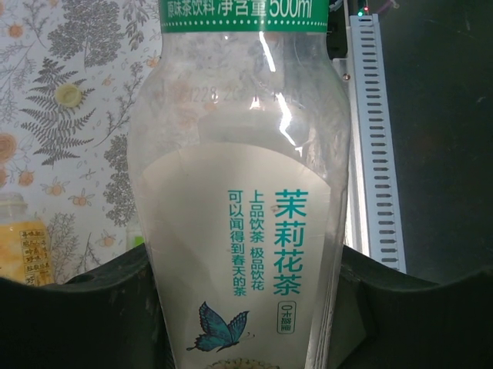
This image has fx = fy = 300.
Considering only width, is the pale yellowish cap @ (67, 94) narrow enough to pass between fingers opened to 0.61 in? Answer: no
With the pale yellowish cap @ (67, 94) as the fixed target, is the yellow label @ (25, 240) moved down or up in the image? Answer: up
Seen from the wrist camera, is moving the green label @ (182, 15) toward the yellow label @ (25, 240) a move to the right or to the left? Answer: left
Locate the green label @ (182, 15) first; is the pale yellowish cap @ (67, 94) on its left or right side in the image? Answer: left
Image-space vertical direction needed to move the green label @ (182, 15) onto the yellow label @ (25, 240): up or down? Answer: down
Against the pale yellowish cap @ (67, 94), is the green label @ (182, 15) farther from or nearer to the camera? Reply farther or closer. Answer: closer
